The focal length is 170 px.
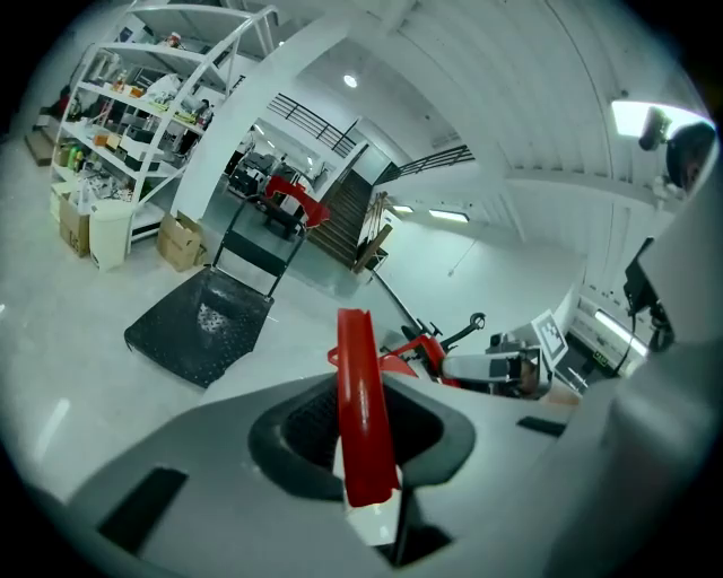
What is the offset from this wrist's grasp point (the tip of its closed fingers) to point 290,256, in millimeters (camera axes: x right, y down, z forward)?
(-503, -291, 1079)

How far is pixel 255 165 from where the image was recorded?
2560 millimetres

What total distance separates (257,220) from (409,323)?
329.5cm

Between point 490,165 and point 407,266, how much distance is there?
10.169 feet

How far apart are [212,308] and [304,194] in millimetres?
1801

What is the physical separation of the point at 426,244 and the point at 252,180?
4.193 meters

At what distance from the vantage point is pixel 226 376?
0.725 meters

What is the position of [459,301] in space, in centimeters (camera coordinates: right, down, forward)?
(174.2, 22.3, 270.4)

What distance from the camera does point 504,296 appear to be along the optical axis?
2086 millimetres

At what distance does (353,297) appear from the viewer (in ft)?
7.784

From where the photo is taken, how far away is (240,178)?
8.373ft

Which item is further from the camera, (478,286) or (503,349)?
(478,286)

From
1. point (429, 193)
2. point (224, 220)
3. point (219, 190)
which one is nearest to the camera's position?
point (224, 220)

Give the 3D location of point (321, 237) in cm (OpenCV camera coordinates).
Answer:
(-81.6, -113.4, 361.0)

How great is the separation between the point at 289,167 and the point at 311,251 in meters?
1.731

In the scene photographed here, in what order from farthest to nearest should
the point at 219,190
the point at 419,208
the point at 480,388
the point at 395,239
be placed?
1. the point at 395,239
2. the point at 419,208
3. the point at 219,190
4. the point at 480,388

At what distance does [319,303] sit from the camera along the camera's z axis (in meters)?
1.833

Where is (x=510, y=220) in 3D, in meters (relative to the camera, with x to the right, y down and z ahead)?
(2.583, -1.172, 2.233)

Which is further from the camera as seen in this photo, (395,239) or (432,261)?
(395,239)

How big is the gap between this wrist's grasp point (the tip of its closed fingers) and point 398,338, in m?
2.330

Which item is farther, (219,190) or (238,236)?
(219,190)

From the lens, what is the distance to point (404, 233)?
5276mm

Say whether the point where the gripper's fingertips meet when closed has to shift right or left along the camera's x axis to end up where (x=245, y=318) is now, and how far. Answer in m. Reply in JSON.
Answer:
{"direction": "left", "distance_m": 0.740}

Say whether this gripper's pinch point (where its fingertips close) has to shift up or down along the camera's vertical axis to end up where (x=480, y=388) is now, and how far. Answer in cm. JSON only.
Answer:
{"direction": "down", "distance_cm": 7.3}

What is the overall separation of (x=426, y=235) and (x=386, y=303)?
2.349 meters

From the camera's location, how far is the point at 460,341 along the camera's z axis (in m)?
2.346

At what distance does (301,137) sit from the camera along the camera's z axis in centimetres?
504.6
